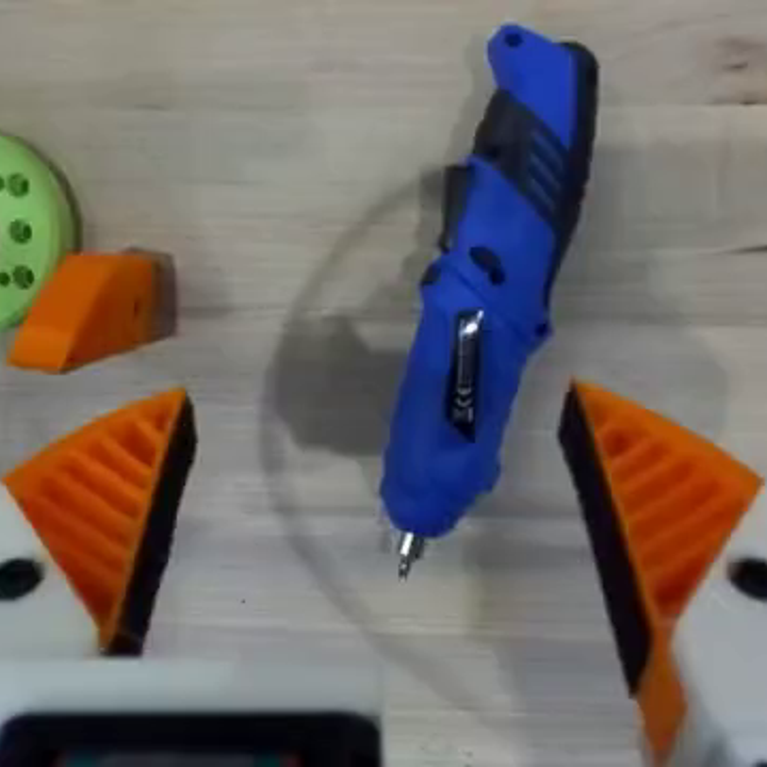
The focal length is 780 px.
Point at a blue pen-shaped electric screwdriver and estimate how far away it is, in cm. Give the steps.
Location: (486, 299)
Opposite edges: (420, 290), (549, 321)
Span in the image = sqrt((549 - 420)**2 + (321 - 290)**2) = 133 px
Physical span ~ 5.2 cm
Depth = focal length * physical span / span in the image = 780 * 5.2 / 133 = 30.5 cm
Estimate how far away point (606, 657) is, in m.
0.362
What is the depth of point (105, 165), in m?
0.343
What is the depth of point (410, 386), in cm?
31.2
